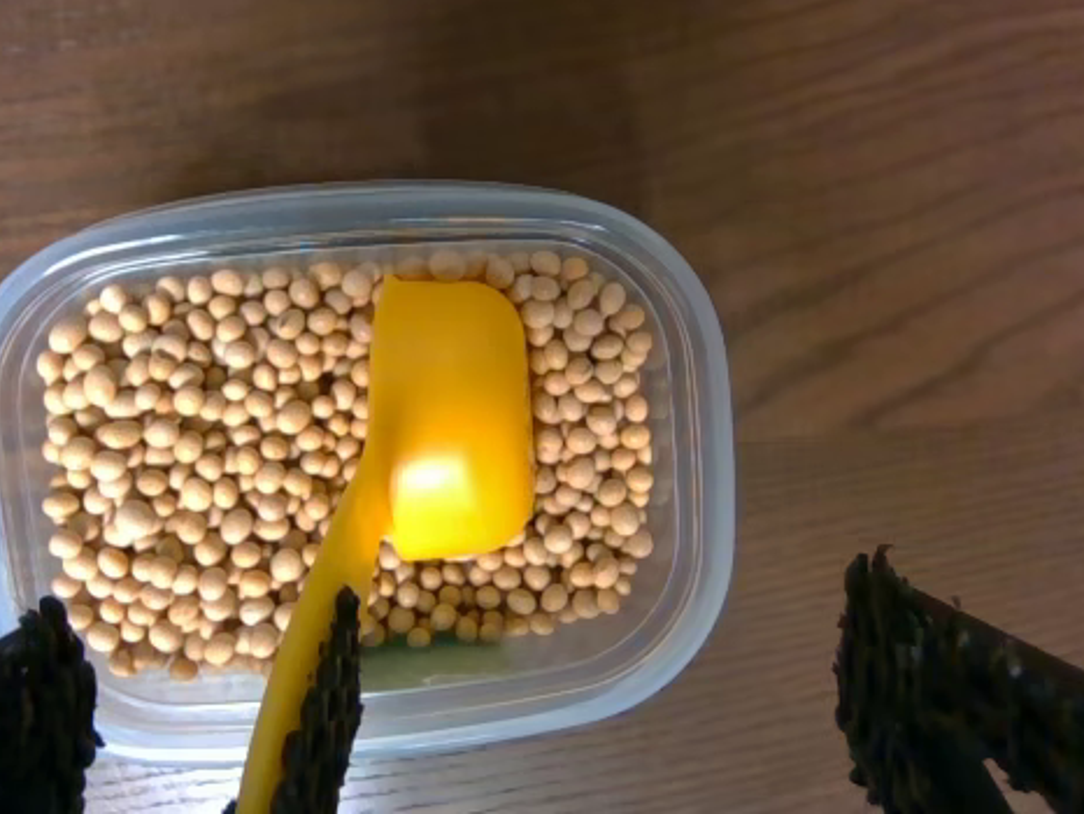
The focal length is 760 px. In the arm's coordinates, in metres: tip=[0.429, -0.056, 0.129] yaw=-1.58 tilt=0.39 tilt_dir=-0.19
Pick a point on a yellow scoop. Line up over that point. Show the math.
Yellow scoop: pixel (440, 484)
Going straight down, the gripper lands at: (420, 546)
Gap right in the image ≈ 0.004 m
Gap up in the image ≈ 0.013 m
Image right, in the arm's axes = (cos(yaw), sin(yaw)) = (cos(-1.58), sin(-1.58)) = (-0.009, -1.000)
Image up, in the arm's axes = (-sin(yaw), cos(yaw)) = (1.000, -0.009)
Move = gap right · image right + gap up · image up = 0.004 · (-0.009, -1.000) + 0.013 · (1.000, -0.009) = (0.013, -0.004) m
New position = tip + move = (0.429, -0.056) + (0.013, -0.004) = (0.442, -0.060) m
Distance to move = √(0.013² + (-0.004)²) = 0.014 m
Lined up to begin with (within 0.02 m)? 0.014 < 0.02, so yes
